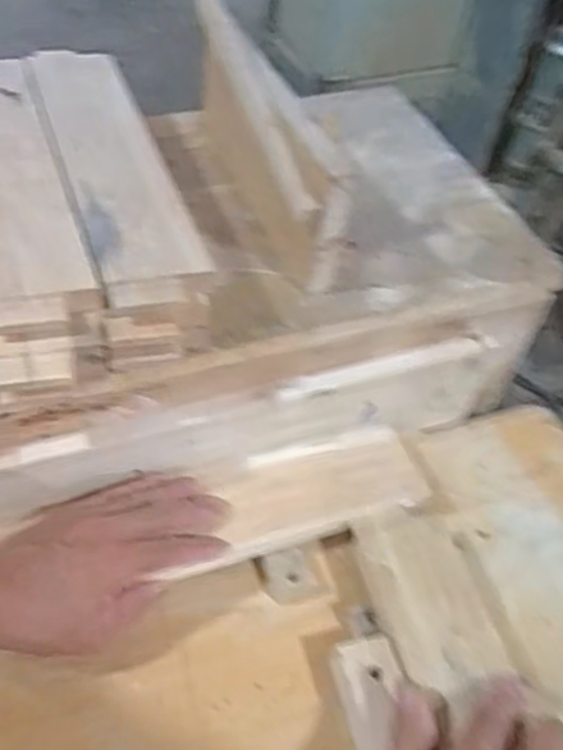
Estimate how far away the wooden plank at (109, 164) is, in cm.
54.1
